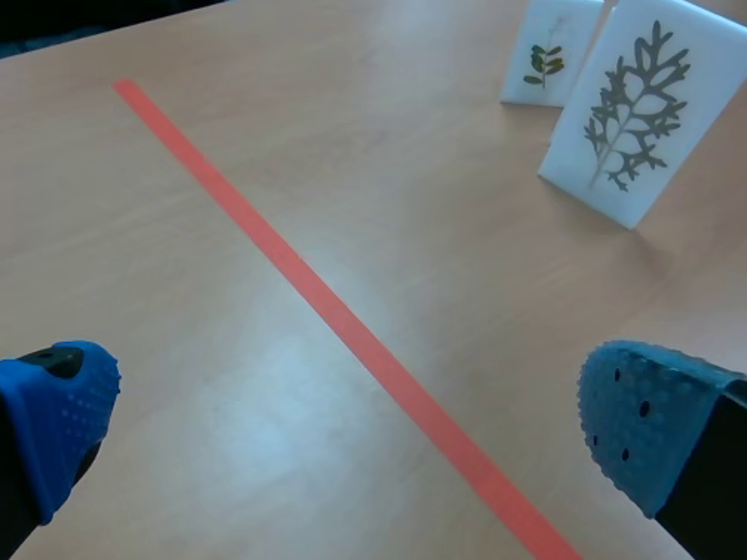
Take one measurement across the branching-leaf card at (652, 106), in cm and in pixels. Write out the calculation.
Actual size ≈ 8.8 cm
Endpoints: (584, 68), (705, 136)
Size in pixels = √((705 - 584)² + (136 - 68)²) = 139 px
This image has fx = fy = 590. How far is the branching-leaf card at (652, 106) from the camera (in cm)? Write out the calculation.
Distance = focal length × actual size / size in pixels = 590 × 8.8 / 139 = 37.4 cm
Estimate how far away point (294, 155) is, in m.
0.45
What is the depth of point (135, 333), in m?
0.36
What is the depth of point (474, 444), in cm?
32.5
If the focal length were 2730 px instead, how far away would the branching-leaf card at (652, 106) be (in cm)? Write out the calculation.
Distance = focal length × actual size / size in pixels = 2730 × 8.8 / 139 = 172.8 cm
